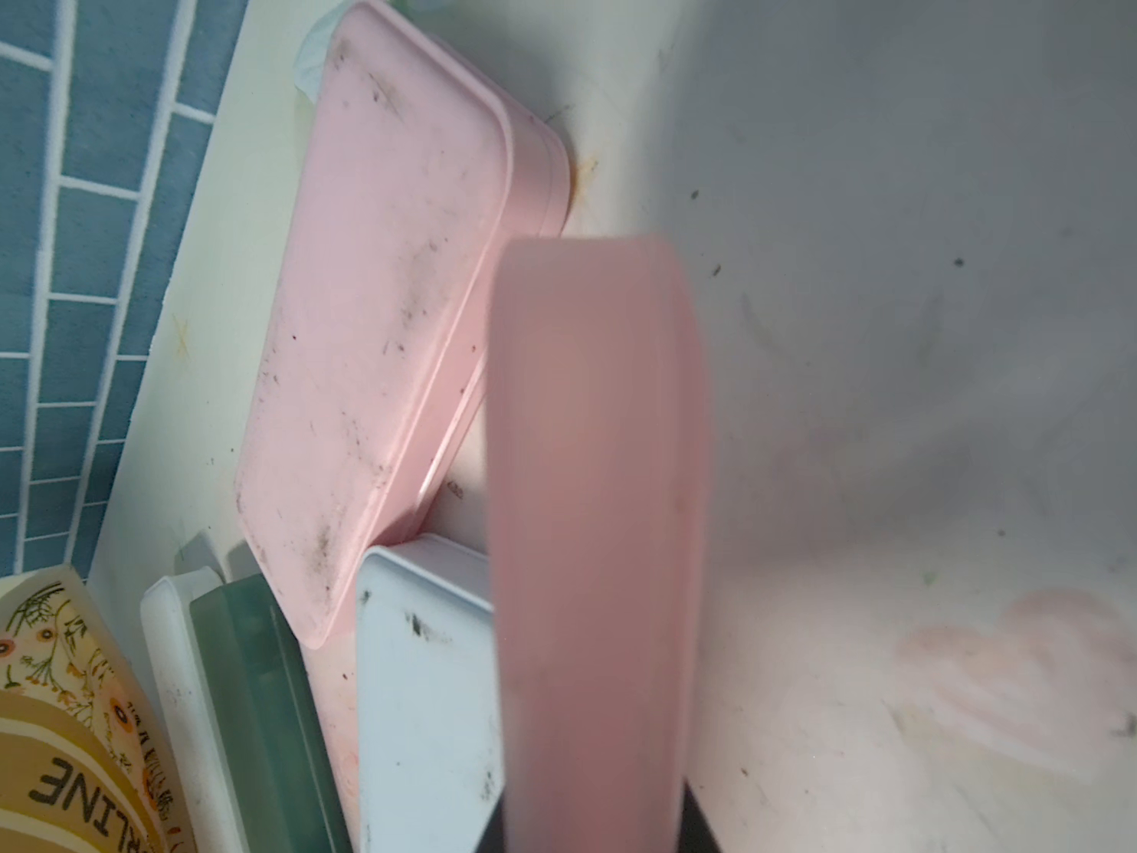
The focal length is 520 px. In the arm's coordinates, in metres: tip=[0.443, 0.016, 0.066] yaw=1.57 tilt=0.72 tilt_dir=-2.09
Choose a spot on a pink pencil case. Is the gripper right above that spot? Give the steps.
Pink pencil case: at (435, 174)
Going straight down, the gripper lands at: (705, 659)
Error right in the image ≈ -0.064 m
Error up in the image ≈ 0.117 m
Image right, in the arm's axes = (cos(yaw), sin(yaw)) = (cos(1.57), sin(1.57)) = (0.001, 1.000)
Image up, in the arm's axes = (-sin(yaw), cos(yaw)) = (-1.000, 0.001)
Move = error right × image right + error up × image up = -0.064 × (0.001, 1.000) + 0.117 × (-1.000, 0.001) = (-0.117, -0.064) m
Goal = tip + move = (0.443, 0.016) + (-0.117, -0.064) = (0.326, -0.048) m
Distance to move = √((-0.117)² + (-0.064)²) = 0.133 m
Lined up (within 0.02 m)? 0.133 ≥ 0.02, so no
